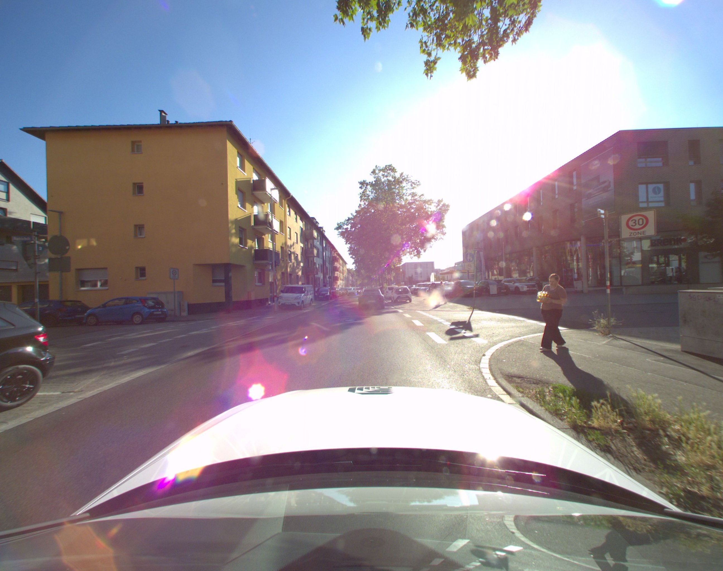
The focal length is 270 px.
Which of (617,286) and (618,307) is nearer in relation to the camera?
(618,307)

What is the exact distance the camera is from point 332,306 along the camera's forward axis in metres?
22.0

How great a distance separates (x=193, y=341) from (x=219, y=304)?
39.1 feet

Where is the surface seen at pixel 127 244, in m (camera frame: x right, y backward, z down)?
(-16.00, -18.10, -2.61)

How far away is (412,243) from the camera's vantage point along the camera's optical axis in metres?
40.1

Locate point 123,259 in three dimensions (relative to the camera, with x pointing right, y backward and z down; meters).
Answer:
(-16.32, -18.19, -1.64)

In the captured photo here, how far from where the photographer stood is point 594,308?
1324 cm

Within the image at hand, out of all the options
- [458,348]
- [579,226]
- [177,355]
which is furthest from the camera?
[579,226]

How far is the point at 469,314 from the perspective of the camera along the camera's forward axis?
1289 cm

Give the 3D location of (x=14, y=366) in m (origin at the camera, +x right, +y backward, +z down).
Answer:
(-5.06, -3.89, 1.17)

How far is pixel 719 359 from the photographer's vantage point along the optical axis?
173 inches

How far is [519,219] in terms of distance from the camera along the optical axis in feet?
118

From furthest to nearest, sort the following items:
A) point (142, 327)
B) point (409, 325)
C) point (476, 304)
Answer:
point (476, 304) > point (142, 327) > point (409, 325)

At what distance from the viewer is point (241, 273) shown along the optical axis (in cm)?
2028

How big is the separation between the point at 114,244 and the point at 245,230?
8172mm

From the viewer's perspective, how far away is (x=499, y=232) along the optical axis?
41.4m

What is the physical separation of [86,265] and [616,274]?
44.8 meters

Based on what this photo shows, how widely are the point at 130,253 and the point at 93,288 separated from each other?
3.65 meters

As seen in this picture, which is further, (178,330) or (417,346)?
(178,330)

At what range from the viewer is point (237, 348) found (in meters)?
7.03

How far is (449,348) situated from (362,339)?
242cm

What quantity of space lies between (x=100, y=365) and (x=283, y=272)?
24.4 metres

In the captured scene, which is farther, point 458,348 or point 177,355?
point 177,355
